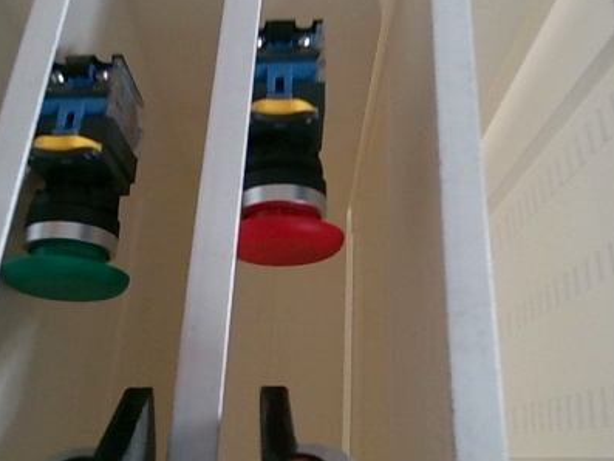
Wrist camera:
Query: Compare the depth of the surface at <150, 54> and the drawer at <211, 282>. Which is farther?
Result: surface at <150, 54>
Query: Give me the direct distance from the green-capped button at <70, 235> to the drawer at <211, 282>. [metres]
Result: 0.048
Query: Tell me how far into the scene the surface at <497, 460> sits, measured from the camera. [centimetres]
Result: 14.2
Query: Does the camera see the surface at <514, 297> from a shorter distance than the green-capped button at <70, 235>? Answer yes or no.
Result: No
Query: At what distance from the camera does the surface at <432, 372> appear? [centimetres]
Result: 16.6
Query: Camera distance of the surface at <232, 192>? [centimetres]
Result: 16.4
